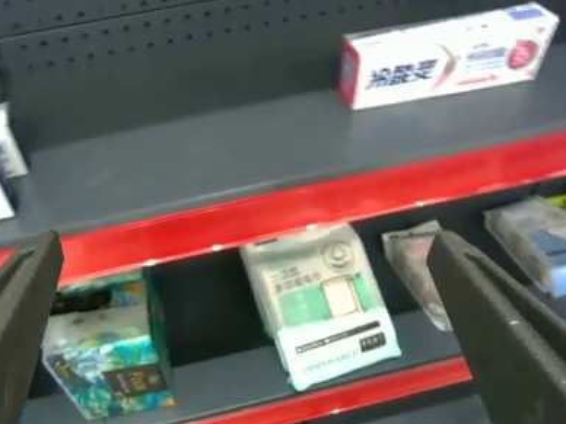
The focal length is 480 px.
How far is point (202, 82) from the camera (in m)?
0.523
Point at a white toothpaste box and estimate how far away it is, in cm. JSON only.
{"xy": [473, 51], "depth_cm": 42.2}
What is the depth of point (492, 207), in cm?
91.7
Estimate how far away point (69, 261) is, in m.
0.383
